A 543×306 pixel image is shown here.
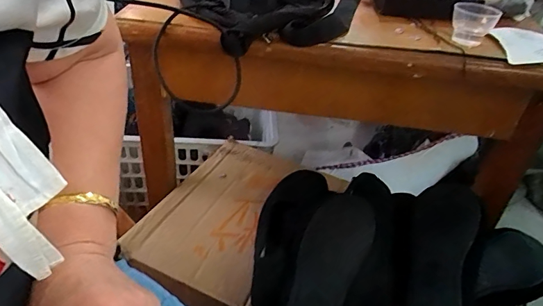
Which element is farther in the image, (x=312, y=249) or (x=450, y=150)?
(x=450, y=150)

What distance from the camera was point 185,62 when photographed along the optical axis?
54.7 centimetres

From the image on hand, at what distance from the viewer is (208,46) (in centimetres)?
52.5

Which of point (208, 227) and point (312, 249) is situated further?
point (208, 227)

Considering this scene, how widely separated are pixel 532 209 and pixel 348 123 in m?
0.599

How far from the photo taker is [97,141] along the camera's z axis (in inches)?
13.04

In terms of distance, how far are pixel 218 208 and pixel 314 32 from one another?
0.328m

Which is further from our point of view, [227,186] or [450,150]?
[450,150]

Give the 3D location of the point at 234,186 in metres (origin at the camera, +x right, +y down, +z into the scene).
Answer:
(-0.066, 0.059, 0.715)

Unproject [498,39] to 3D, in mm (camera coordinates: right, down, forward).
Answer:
(310, -156, 556)

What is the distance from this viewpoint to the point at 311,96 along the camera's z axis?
1.897 ft

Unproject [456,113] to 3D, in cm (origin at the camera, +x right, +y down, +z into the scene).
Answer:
(25.4, -5.4, 55.9)

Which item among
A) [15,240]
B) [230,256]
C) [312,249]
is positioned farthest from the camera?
[230,256]

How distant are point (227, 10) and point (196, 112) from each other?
1.513 feet

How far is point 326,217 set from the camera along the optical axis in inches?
21.18

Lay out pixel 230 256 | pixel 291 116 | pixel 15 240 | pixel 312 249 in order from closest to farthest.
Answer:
pixel 15 240
pixel 312 249
pixel 230 256
pixel 291 116

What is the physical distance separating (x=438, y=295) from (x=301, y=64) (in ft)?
1.100

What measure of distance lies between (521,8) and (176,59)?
52.9 cm

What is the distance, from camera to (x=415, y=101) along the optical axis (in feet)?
1.822

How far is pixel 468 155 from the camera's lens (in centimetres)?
103.9

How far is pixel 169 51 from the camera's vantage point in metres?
0.551

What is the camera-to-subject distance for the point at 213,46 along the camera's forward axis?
523mm

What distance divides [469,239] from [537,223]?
2.618ft
